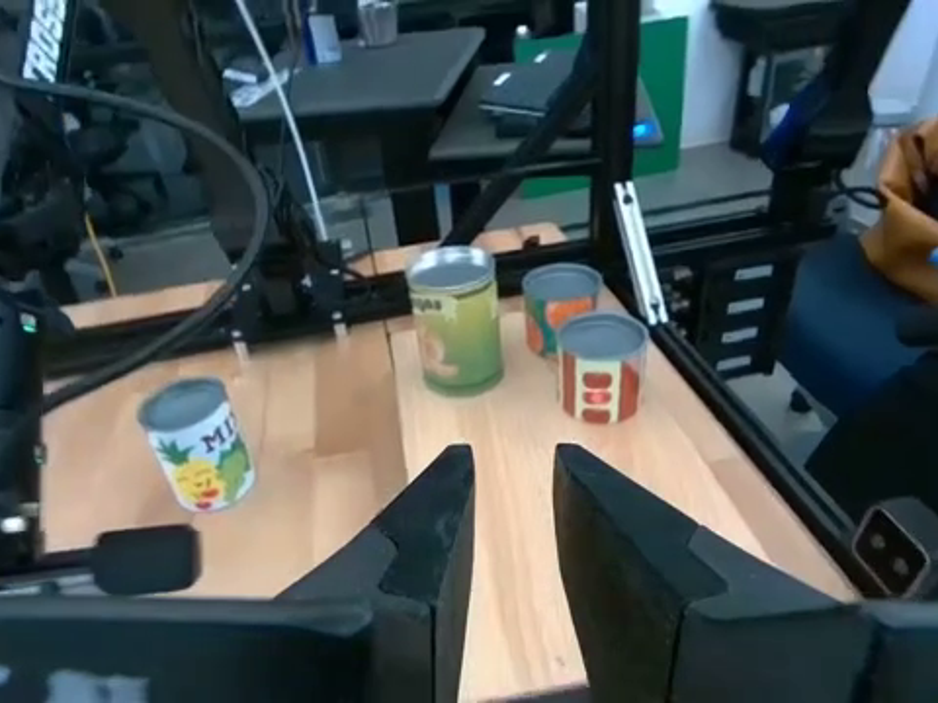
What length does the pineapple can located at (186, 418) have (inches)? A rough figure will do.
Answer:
4 in
